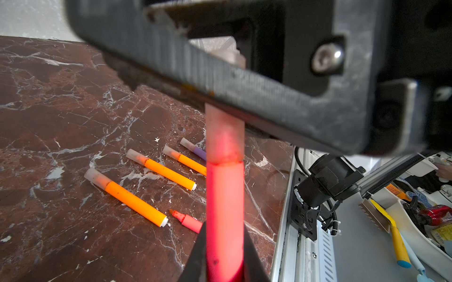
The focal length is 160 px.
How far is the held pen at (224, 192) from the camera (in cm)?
6.3
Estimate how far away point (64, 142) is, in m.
0.25
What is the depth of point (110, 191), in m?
0.23
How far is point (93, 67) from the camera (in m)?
0.41
